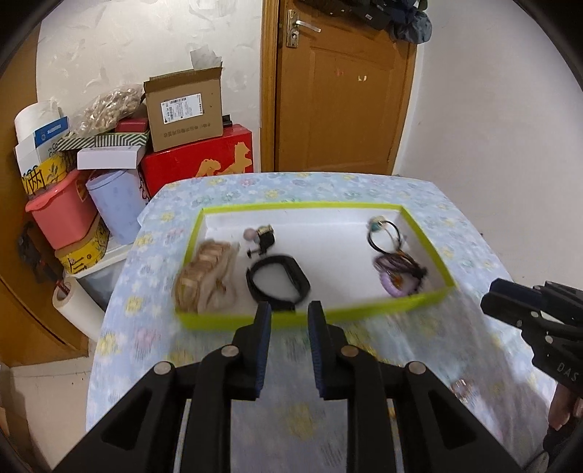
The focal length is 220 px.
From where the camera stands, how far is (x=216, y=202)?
334 millimetres

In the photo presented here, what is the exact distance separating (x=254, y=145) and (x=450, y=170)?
1.101 metres

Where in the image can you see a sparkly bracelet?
[461,388]

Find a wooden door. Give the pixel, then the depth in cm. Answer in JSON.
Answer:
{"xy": [339, 91], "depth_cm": 82.1}

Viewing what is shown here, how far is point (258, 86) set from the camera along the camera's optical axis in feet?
2.356

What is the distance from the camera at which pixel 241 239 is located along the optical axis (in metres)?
0.271

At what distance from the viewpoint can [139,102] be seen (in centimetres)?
42.7

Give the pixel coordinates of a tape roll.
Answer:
(73, 306)

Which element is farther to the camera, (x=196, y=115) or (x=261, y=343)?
(x=196, y=115)

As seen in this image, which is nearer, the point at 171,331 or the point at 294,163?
the point at 171,331

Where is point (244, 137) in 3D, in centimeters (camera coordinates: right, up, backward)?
(-15.2, 39.1, -70.1)

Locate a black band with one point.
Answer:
(279, 282)

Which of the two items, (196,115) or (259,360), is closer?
(259,360)

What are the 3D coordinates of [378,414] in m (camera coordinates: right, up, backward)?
(0.025, -0.046, -0.046)

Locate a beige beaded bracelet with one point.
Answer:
(206,278)

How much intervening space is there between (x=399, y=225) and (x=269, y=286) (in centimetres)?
20.9

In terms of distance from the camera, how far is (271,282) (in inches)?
8.98

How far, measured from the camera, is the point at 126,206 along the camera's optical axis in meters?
0.555

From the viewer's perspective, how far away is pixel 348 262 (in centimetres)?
25.1

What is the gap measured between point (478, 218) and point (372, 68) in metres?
0.980

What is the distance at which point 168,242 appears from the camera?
0.266 metres

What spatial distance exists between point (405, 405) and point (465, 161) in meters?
1.366

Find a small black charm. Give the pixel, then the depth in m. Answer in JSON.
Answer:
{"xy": [262, 238], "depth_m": 0.253}
